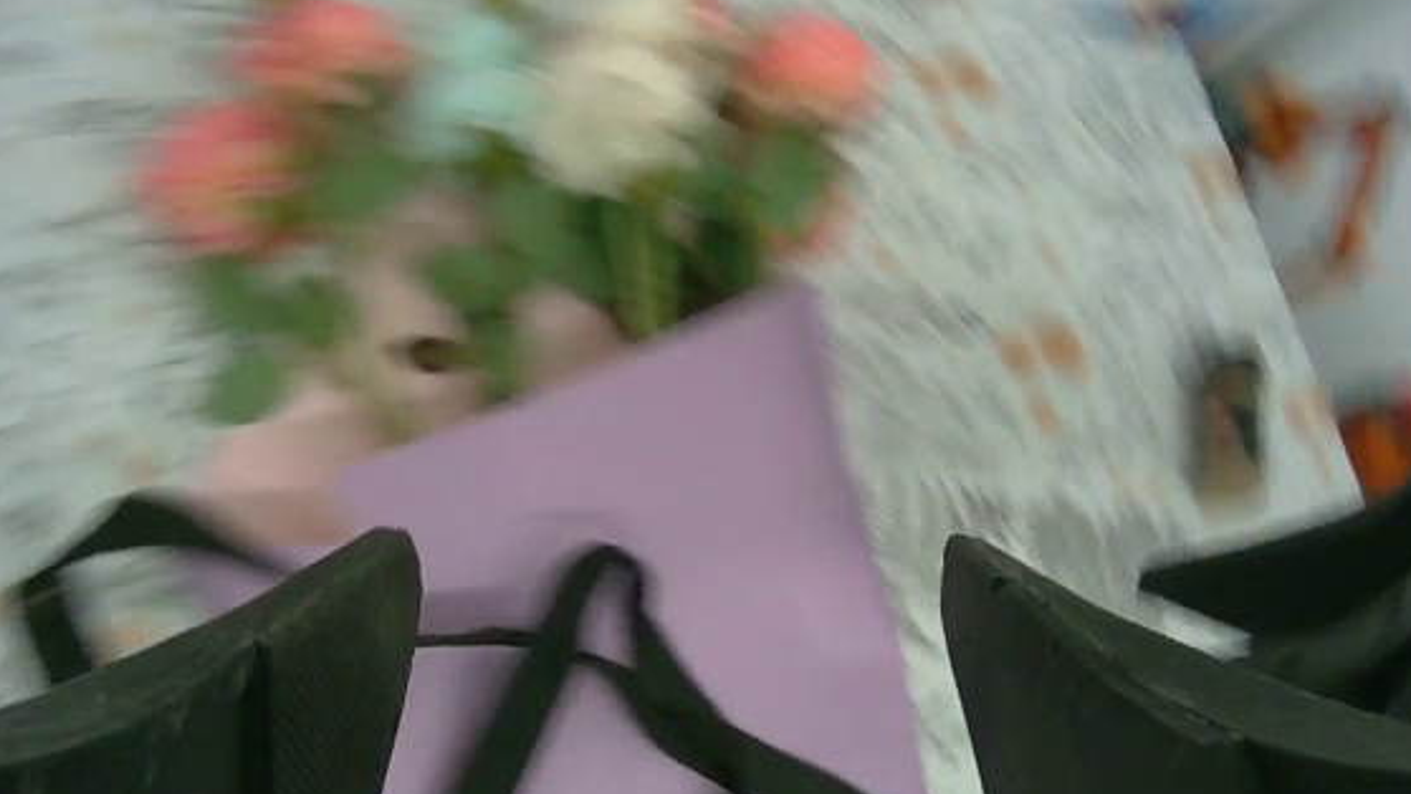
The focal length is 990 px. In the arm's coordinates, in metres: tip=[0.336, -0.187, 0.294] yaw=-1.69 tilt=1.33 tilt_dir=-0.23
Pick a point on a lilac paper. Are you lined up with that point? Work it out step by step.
Lilac paper: at (691, 451)
Going straight down, the gripper lands at: (376, 751)
Offset right in the picture ≈ 0.113 m
Offset up in the picture ≈ 0.130 m
Picture right, in the arm's axes = (cos(yaw), sin(yaw)) = (cos(-1.69), sin(-1.69)) = (-0.119, -0.993)
Picture up, in the arm's axes = (-sin(yaw), cos(yaw)) = (0.993, -0.119)
Move = offset right × picture right + offset up × picture up = 0.113 × (-0.119, -0.993) + 0.130 × (0.993, -0.119) = (0.116, -0.128) m
Goal = tip + move = (0.336, -0.187) + (0.116, -0.128) = (0.452, -0.315) m
Distance to move = √(0.116² + (-0.128)²) = 0.173 m
Lined up (within 0.02 m)? 0.173 ≥ 0.02, so no
